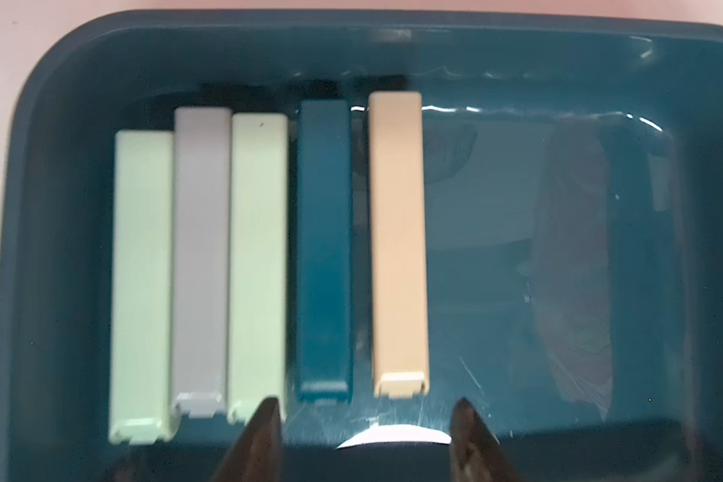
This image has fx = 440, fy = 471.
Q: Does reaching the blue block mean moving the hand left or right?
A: Left
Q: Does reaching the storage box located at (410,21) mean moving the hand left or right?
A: Right
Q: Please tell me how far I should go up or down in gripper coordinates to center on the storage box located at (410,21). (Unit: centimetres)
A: Up 5.8 centimeters
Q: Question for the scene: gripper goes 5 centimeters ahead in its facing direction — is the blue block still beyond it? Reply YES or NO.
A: YES
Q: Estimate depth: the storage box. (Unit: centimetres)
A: 19.4 centimeters
